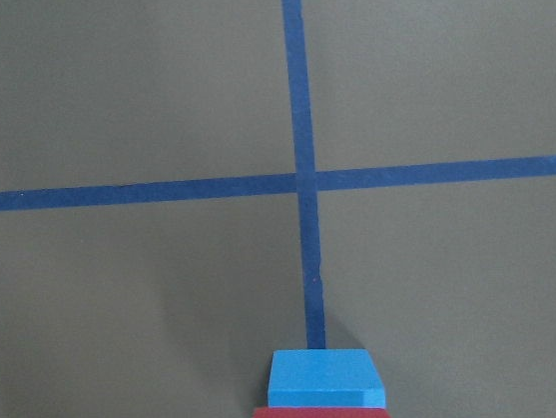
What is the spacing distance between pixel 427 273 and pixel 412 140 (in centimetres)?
6.8

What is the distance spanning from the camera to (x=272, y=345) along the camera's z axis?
239 millimetres

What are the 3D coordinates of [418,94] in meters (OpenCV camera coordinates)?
(0.070, -0.057, 0.230)

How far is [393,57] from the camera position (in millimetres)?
229

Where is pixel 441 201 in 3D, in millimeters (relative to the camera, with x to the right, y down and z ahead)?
(82, -4, 231)

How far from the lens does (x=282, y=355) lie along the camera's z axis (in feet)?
0.760

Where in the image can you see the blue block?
(325, 378)

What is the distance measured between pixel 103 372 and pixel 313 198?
0.466ft

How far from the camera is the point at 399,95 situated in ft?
0.755

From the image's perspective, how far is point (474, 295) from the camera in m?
0.233

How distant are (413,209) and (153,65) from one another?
0.150 metres

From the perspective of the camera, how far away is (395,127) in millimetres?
231

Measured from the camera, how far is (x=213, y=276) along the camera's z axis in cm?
23.9

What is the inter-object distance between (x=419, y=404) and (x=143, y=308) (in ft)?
0.493

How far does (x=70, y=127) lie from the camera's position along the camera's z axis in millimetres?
239
